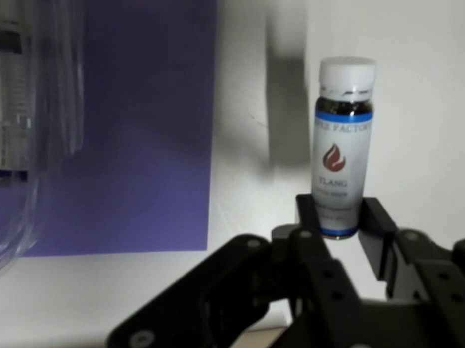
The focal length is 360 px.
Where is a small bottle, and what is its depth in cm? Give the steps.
Pixel: (347, 72)
Edges: (313, 145), (368, 149)
Apparent span = √((368 - 313)² + (149 - 145)²) = 55 px
Real span ≈ 2.2 cm
Distance = focal length × real span / apparent span = 360 × 2.2 / 55 = 14.4 cm
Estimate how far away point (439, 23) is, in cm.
21.2
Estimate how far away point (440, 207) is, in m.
0.245
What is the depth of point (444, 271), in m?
0.101
